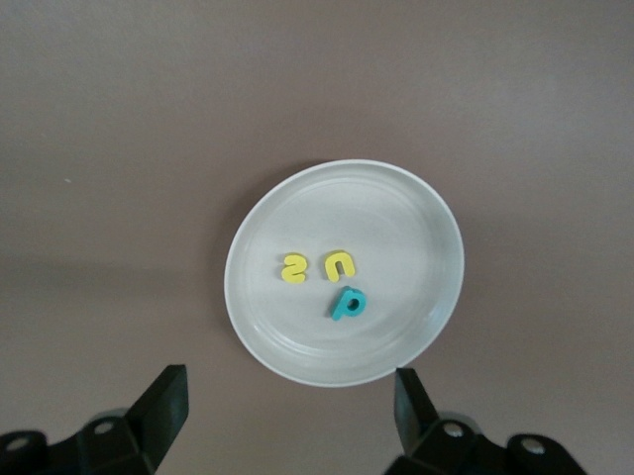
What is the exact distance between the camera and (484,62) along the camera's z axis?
301mm

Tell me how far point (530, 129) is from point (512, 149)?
2.2cm

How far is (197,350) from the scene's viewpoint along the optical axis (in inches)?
13.21

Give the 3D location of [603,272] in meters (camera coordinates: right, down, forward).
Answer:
(0.284, 0.034, 0.380)

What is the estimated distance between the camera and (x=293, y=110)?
11.37 inches

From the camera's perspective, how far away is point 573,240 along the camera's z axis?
1.190 feet

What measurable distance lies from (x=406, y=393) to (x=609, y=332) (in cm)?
39.4

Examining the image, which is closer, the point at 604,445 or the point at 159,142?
the point at 159,142

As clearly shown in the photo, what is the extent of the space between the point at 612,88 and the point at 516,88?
0.090 meters

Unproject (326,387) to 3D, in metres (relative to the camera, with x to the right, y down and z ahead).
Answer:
(0.007, 0.143, 0.368)

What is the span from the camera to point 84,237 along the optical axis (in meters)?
0.292

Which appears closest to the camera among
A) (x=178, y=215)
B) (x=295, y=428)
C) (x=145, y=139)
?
(x=145, y=139)

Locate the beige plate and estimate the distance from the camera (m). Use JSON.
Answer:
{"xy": [416, 197], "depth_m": 0.307}

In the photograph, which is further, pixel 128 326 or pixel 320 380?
pixel 320 380

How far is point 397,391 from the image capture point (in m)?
0.143

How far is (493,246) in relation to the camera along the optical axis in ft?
1.153

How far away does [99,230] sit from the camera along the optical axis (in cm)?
29.2
